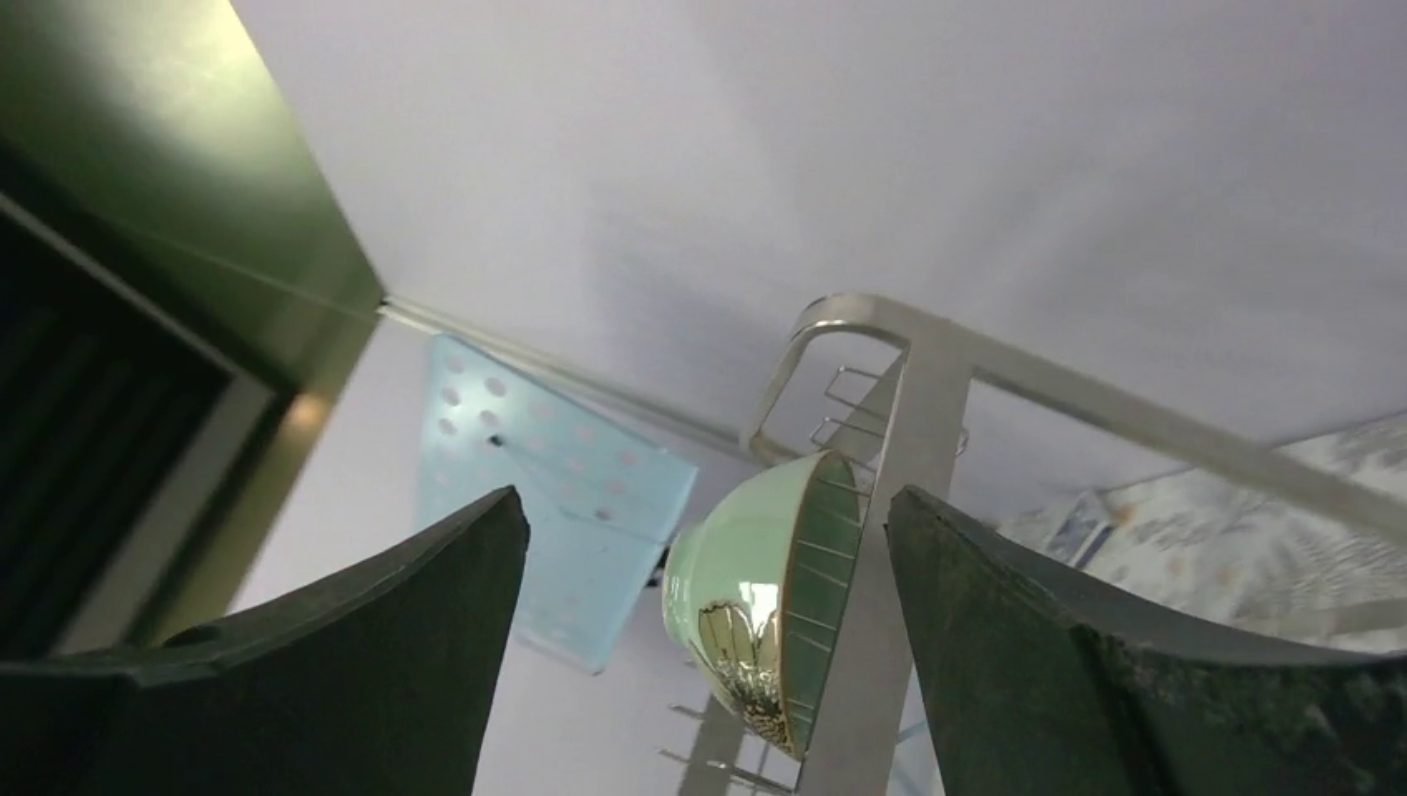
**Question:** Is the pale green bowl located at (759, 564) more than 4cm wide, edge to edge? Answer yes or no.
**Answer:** Yes

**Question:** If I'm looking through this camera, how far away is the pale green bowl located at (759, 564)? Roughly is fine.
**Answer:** 25cm

